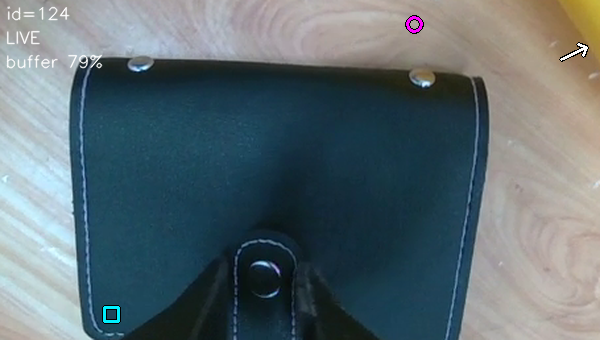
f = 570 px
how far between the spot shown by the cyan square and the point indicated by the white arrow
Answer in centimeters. 15.1
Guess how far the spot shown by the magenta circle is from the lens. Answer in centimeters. 15.9
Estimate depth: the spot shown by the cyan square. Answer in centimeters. 15.2
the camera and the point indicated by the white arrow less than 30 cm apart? yes
